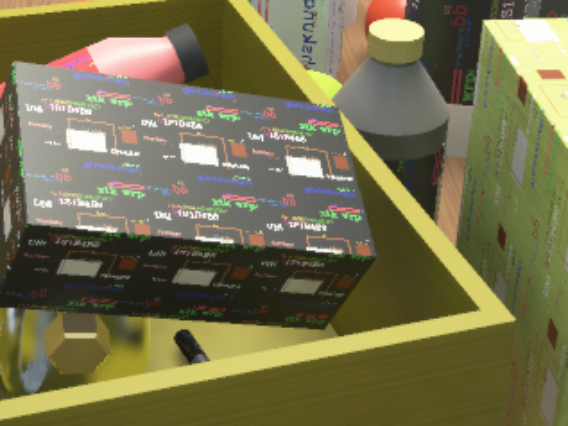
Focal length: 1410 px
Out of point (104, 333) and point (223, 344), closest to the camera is point (104, 333).
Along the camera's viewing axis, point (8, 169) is 596 millimetres out.
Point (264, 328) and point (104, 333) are 180 millimetres apart.
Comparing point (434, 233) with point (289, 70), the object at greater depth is point (289, 70).
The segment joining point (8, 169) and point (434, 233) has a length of 198 millimetres.
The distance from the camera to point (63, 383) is 713 millimetres.
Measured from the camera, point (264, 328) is 785 millimetres away.
